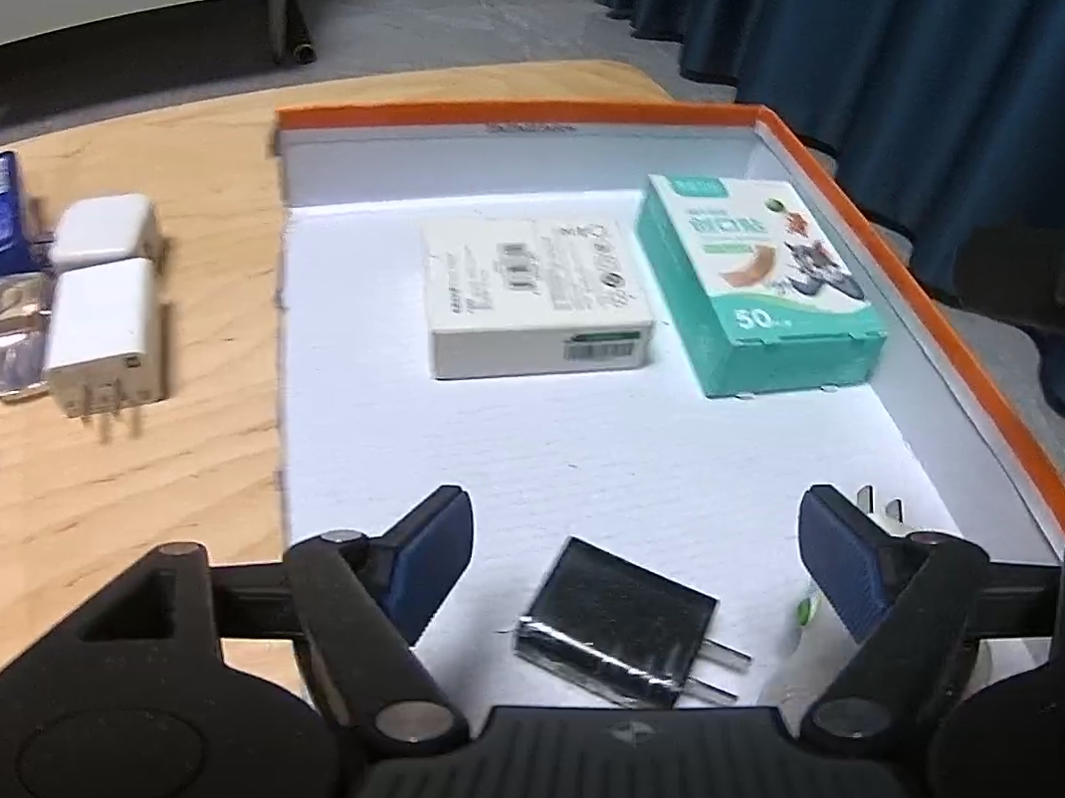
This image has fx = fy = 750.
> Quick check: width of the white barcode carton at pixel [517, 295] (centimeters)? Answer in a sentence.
Width-wise, the white barcode carton at pixel [517, 295] comes in at 7.4 cm.
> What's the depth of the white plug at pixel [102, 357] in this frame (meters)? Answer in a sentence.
The white plug at pixel [102, 357] sits 0.193 m from the camera.
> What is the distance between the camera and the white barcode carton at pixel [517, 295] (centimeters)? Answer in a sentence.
Looking through the camera, the white barcode carton at pixel [517, 295] is about 24.6 cm away.
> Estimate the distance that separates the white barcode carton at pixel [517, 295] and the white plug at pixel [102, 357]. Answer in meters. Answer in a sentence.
The distance separating the white barcode carton at pixel [517, 295] and the white plug at pixel [102, 357] is roughly 0.143 m.
